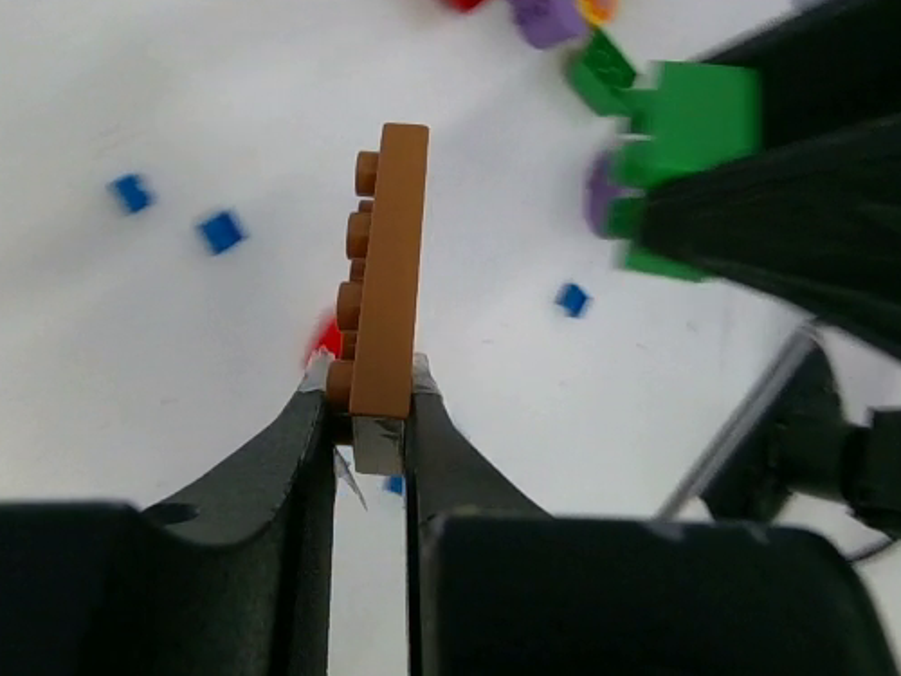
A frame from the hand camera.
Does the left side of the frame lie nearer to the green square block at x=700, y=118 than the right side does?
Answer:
no
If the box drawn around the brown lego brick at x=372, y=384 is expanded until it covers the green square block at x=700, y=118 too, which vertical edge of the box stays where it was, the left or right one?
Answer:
left
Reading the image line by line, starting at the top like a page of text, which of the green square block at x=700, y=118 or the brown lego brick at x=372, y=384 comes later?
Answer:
the brown lego brick
